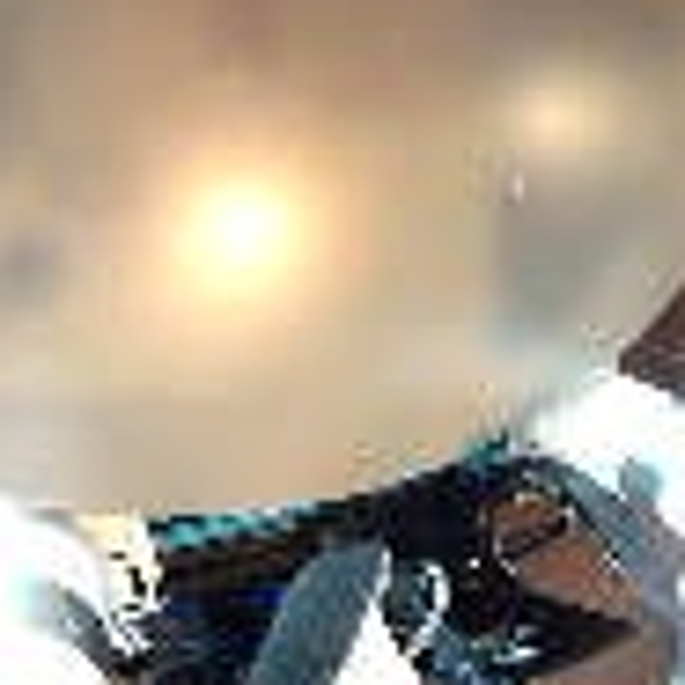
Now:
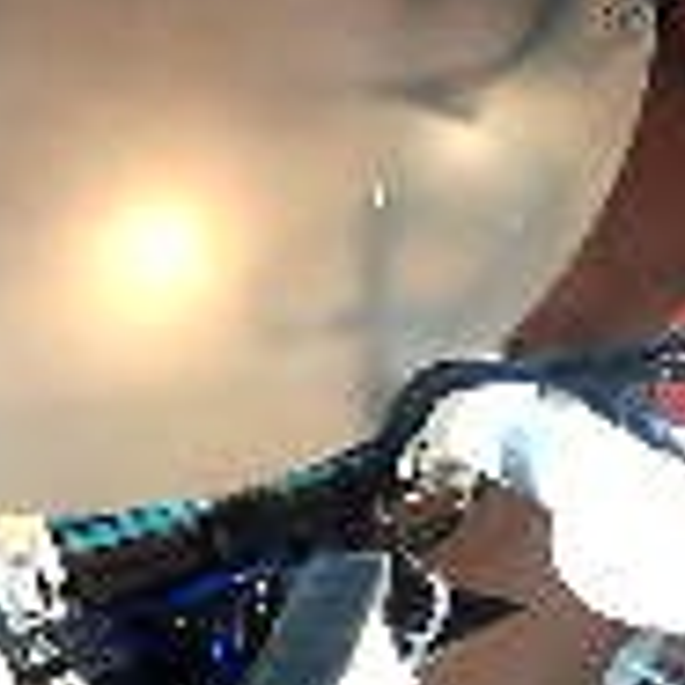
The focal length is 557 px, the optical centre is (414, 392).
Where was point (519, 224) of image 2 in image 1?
[637, 215]
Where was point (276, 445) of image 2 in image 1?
[384, 446]
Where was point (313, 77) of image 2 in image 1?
[438, 51]
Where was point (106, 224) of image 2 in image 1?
[215, 206]
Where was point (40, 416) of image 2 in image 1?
[137, 409]
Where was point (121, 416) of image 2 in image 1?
[224, 411]
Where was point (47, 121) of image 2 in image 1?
[150, 92]
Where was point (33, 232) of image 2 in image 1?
[134, 212]
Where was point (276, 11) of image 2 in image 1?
out of view
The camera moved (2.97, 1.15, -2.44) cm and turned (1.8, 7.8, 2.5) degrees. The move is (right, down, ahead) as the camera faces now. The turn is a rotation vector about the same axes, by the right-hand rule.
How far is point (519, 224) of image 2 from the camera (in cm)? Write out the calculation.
Same point in image 1: (637, 215)
Lens distortion: too large to triangulate
Estimated depth ≈ 45.5 cm
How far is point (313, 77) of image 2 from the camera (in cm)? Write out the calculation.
Same point in image 1: (438, 51)
Lens distortion: too large to triangulate
Estimated depth ≈ 31.9 cm
